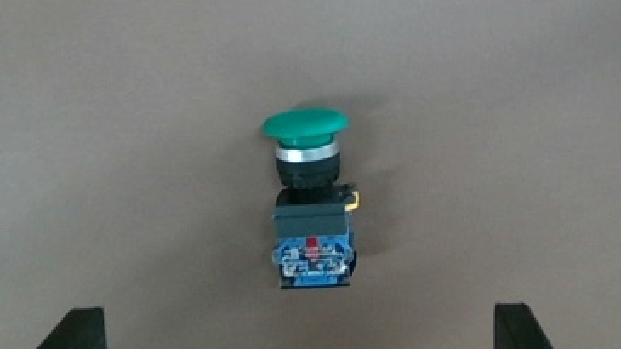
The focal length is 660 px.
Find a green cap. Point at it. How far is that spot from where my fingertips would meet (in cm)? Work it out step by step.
Where the fingertips would meet: pixel (300, 317), depth ≈ 16.4 cm
Green cap: pixel (308, 126), depth ≈ 29.0 cm
Ahead = object depth − fingertip depth = 29.0 − 16.4 = 12.6 cm
Right of the fingertips ≈ -0.5 cm
Down from the fingertips ≈ -3.8 cm
Distance = √(ahead² + right² + down²) = √(12.6² + (-0.5)² + (-3.8)²) = 13.2 cm
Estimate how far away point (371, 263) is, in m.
0.323
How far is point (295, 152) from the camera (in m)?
0.293
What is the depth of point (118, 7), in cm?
31.4
